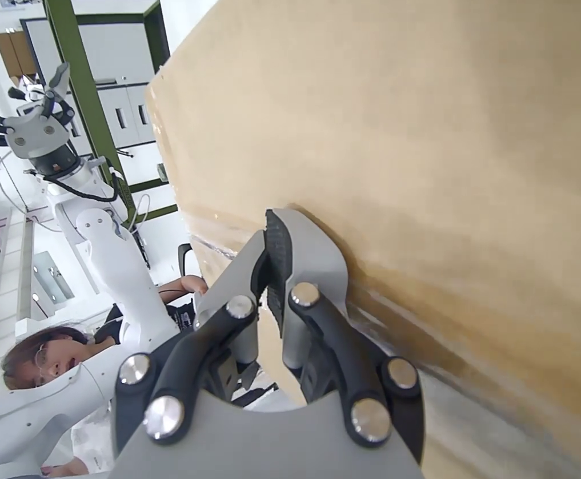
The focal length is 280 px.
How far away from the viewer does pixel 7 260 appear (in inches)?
189.97

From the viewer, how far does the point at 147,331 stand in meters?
0.524

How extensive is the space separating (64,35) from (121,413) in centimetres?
88.0

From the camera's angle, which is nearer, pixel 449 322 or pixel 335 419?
pixel 335 419

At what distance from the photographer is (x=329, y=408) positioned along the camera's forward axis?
61mm

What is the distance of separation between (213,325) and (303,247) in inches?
1.59

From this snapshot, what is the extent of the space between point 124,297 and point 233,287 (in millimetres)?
487

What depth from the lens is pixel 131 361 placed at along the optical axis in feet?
0.227

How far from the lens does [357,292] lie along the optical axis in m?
0.108

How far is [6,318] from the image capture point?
14.455ft

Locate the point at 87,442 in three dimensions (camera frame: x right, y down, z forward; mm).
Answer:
(-863, 865, 1069)

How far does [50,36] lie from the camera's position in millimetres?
1074

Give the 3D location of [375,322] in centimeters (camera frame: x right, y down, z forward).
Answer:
(3.2, 3.2, 10.7)

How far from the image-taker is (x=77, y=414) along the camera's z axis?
0.439 m

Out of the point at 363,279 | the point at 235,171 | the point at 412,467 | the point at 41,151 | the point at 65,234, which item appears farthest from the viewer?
the point at 65,234

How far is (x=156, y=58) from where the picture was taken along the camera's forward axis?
3.080 ft

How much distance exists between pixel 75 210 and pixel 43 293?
21.584ft

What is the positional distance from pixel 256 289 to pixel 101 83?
1.789 meters

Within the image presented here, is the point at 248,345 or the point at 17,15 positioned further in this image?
the point at 17,15

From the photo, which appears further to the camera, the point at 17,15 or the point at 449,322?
the point at 17,15

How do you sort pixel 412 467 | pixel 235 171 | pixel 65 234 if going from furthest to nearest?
pixel 65 234 → pixel 235 171 → pixel 412 467

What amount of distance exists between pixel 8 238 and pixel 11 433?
703.0 cm

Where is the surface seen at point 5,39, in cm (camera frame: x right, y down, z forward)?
(-129.1, -91.0, 102.1)
